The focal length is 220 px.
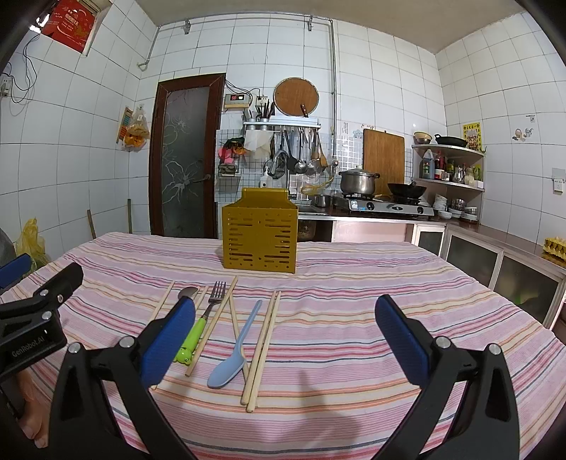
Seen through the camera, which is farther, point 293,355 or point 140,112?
point 140,112

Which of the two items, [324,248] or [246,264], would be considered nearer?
[246,264]

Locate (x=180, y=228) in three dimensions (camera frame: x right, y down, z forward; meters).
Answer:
(-0.903, -0.039, 1.765)

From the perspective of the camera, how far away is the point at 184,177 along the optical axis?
166.2cm

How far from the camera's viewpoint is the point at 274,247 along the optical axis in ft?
1.420

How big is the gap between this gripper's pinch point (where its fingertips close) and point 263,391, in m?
0.113

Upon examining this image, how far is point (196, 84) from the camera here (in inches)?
57.28

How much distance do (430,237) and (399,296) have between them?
1.274m

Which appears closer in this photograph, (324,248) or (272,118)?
(324,248)

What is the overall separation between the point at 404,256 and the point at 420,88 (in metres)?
2.181

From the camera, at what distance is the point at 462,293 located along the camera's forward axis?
0.982ft

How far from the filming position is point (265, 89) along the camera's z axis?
1513 millimetres

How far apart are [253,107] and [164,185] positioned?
3.265ft

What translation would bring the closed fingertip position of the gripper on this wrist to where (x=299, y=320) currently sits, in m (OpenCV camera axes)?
(0.020, 0.082, 0.148)

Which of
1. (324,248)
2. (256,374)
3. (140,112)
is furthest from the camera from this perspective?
(140,112)

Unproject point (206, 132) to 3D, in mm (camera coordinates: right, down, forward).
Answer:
(-634, -820, 1570)

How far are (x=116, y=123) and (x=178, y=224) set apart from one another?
108.9cm

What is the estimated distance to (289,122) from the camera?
1.540 m

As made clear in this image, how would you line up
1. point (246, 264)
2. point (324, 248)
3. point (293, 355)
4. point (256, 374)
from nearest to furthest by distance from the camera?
point (256, 374), point (293, 355), point (246, 264), point (324, 248)

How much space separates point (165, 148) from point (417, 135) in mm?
2281

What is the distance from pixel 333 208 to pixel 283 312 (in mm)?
1282

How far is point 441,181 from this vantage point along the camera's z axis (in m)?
1.475

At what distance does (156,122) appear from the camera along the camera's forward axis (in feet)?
4.953

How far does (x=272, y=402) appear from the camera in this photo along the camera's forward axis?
0.481ft

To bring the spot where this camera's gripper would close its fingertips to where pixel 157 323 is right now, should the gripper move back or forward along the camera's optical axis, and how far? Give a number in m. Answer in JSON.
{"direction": "back", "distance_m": 0.056}

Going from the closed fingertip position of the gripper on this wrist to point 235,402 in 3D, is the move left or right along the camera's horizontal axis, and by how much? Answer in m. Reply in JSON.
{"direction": "left", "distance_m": 0.043}

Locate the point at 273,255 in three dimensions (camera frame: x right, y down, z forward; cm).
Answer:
(-2.0, 4.6, 43.6)
